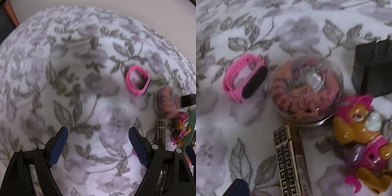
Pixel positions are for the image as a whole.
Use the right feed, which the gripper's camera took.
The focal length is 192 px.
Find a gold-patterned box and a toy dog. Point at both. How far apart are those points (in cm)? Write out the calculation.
Gold-patterned box: at (293, 175), depth ≈ 13.9 cm
Toy dog: at (366, 138), depth ≈ 13.8 cm
Gap across the image ≈ 6.1 cm
Depth gap = 13.9 − 13.8 = 0.1 cm
Total distance = √(gap across the image² + depth gap²) = √(6.1² + 0.1²) = 6.1 cm
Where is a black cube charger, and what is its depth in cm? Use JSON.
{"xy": [377, 70], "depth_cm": 14.9}
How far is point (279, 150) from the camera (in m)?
0.15
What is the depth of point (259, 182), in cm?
15.8
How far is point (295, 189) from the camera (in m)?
0.14
